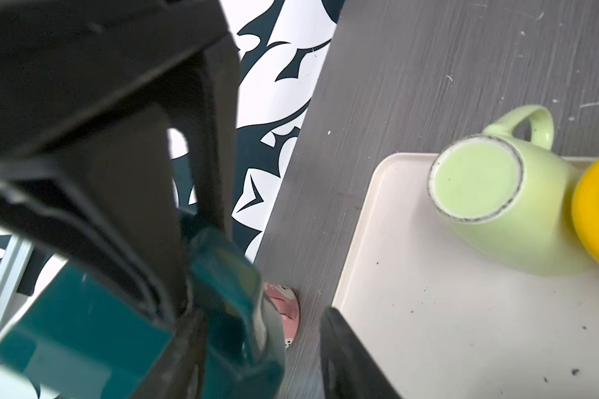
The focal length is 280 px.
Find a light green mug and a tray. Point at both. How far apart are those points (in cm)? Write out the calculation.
Light green mug: pixel (501, 185), depth ~ 16.8 cm
Tray: pixel (496, 345), depth ~ 22.2 cm
Offset in the image plane ~ 13.1 cm
Depth offset = 22.2 - 16.8 = 5.4 cm
Distance = sqrt(offset in the image plane**2 + depth offset**2) = sqrt(13.1**2 + 5.4**2) = 14.2 cm
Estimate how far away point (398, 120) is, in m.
0.388
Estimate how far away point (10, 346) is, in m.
0.085
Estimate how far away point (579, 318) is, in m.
0.191
